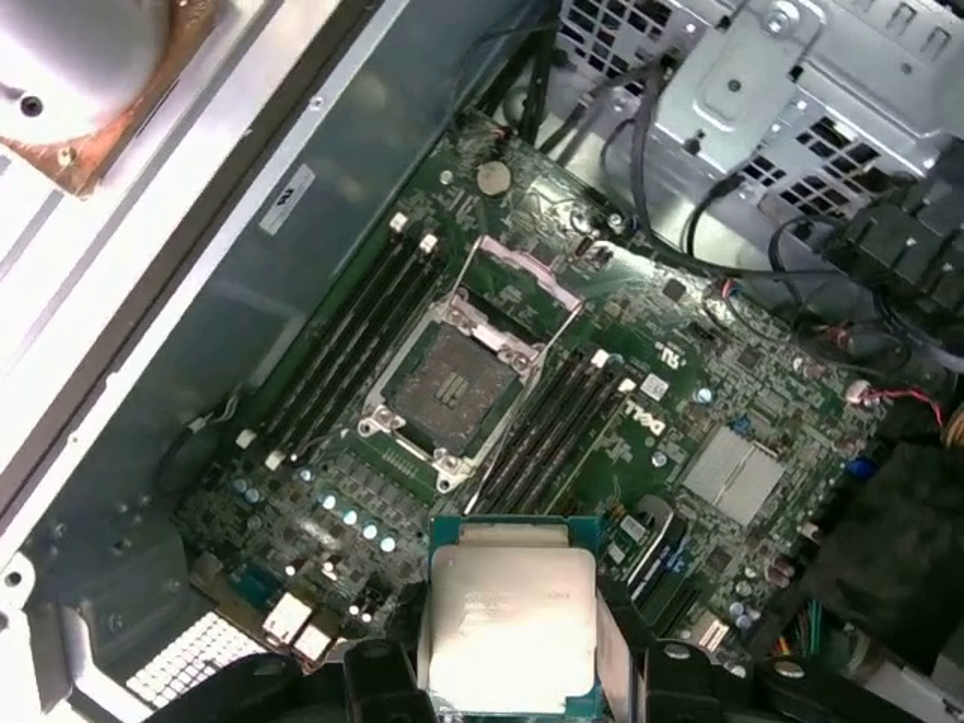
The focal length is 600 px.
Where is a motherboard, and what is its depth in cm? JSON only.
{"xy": [497, 362], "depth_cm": 34.1}
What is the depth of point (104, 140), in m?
0.36
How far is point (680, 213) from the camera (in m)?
0.36
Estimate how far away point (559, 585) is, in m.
0.15
